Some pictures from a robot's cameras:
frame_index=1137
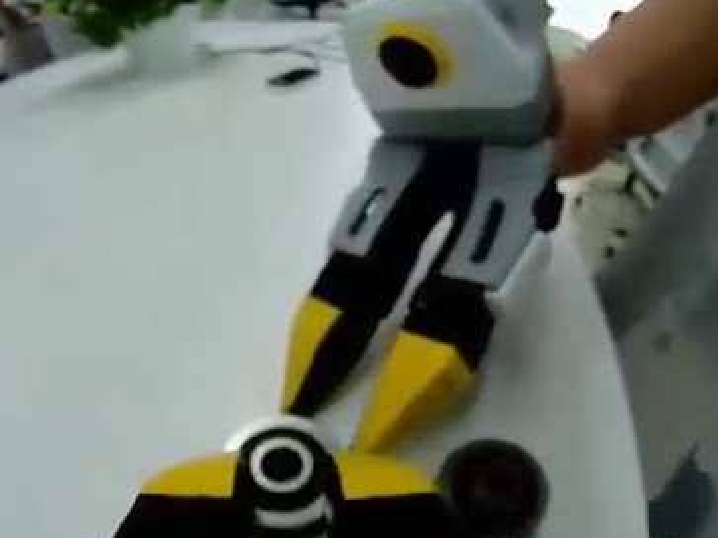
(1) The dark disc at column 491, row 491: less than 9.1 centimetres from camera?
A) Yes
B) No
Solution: B)
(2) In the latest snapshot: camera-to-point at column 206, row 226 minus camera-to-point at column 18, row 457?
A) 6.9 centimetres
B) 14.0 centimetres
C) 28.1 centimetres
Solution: B)
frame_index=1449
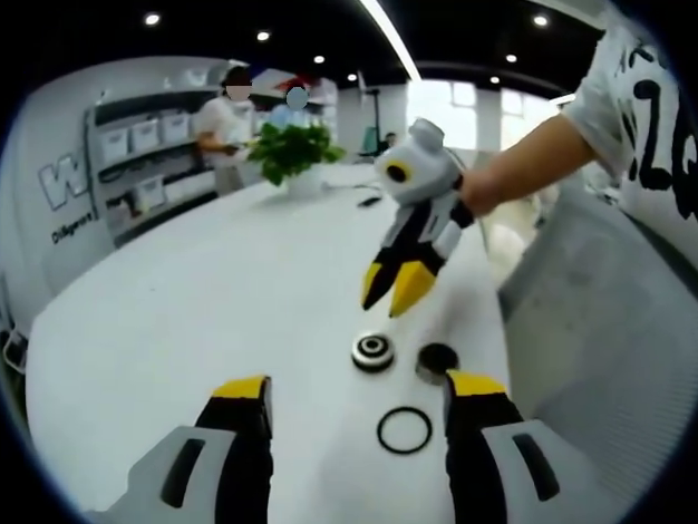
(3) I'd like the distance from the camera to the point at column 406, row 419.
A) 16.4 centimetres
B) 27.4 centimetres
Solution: A)
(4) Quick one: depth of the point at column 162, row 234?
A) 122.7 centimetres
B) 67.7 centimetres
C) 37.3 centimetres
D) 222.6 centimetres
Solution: B)
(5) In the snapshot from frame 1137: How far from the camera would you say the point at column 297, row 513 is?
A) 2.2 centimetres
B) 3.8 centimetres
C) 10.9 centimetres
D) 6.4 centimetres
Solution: C)
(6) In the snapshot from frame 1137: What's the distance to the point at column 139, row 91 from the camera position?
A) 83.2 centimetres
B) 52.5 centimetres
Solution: B)
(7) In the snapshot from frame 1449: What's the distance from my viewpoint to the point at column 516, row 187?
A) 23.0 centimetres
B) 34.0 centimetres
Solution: A)
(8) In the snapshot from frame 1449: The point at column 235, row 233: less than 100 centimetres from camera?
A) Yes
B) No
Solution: A)
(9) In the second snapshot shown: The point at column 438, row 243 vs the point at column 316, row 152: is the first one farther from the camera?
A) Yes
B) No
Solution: B)
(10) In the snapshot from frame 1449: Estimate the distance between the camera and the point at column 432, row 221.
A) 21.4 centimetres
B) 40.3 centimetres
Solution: A)
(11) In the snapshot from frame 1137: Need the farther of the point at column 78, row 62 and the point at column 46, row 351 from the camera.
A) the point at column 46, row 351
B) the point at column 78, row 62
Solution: B)
